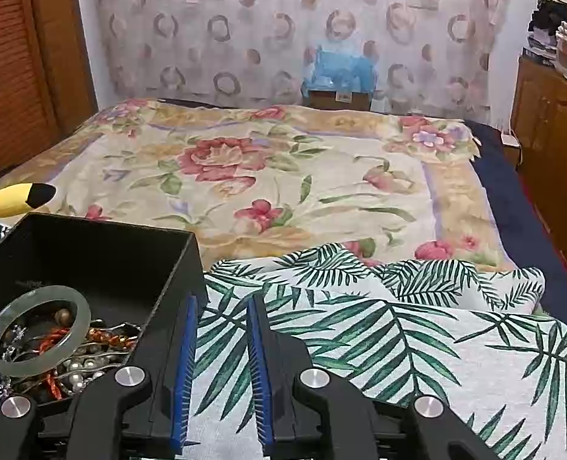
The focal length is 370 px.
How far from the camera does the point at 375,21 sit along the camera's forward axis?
1633 millimetres

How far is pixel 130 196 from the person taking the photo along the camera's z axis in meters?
0.853

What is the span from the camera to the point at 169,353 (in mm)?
90

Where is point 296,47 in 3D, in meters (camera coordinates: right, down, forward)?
(0.093, -0.947, 1.779)

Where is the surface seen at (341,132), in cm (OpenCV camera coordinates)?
(19.0, -30.7, 114.9)

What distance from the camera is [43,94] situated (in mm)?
1065

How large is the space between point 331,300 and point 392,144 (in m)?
0.965

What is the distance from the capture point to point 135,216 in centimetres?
77.6

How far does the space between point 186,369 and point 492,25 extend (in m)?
2.066

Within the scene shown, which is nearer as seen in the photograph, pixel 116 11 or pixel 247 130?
pixel 247 130

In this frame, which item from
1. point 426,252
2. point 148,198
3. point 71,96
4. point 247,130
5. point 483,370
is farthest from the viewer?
point 71,96

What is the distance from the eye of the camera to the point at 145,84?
2012 mm

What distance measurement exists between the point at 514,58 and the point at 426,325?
202.6 centimetres

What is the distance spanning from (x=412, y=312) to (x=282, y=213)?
59.6 centimetres

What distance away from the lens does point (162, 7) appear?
171.0 cm

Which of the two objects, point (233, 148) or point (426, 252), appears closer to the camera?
point (426, 252)

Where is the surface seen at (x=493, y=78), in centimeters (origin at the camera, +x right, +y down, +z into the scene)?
(114.8, -76.8, 163.3)

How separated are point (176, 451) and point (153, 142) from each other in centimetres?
119.2

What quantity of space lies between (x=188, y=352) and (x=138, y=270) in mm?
131

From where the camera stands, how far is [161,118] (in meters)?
1.249

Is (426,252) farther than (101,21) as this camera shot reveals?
No

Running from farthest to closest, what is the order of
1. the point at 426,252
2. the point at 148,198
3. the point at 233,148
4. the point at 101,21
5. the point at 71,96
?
the point at 101,21, the point at 71,96, the point at 233,148, the point at 148,198, the point at 426,252

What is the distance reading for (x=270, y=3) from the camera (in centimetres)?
165.2
